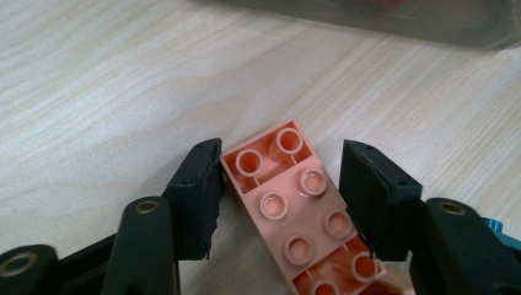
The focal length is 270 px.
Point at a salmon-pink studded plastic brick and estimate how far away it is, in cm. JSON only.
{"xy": [295, 208], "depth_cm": 8.4}
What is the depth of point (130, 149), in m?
0.108
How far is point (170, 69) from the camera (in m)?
0.118
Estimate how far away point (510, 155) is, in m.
0.133
